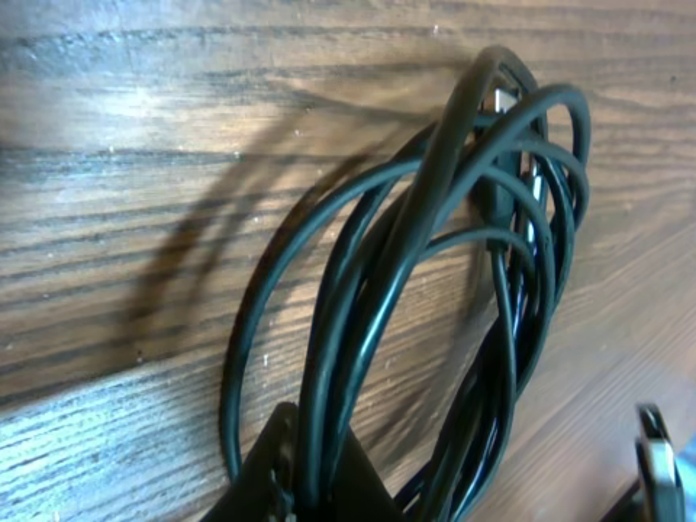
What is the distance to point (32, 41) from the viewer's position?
0.066 metres

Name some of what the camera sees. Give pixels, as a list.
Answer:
- cables [389, 277]

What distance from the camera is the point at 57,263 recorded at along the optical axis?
78 mm

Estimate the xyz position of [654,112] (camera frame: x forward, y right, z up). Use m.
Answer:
(0.226, 0.141, 0.069)

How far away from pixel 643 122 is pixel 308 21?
18.9 cm

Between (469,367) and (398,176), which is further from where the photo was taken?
(469,367)

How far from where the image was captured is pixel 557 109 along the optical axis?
171 mm

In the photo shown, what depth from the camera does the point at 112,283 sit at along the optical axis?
0.278ft

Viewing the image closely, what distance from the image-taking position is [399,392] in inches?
6.27

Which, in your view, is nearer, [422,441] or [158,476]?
[158,476]

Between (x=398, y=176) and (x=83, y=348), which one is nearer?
(x=83, y=348)

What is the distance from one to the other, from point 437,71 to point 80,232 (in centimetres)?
9.4

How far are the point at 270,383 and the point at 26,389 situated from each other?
0.179ft

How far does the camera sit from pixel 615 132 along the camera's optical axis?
205mm

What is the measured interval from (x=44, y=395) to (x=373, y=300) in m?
0.064

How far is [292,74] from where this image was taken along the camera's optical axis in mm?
96

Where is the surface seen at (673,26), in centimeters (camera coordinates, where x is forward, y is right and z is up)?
(21.1, 13.9, 10.1)

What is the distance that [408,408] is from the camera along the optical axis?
0.166 meters
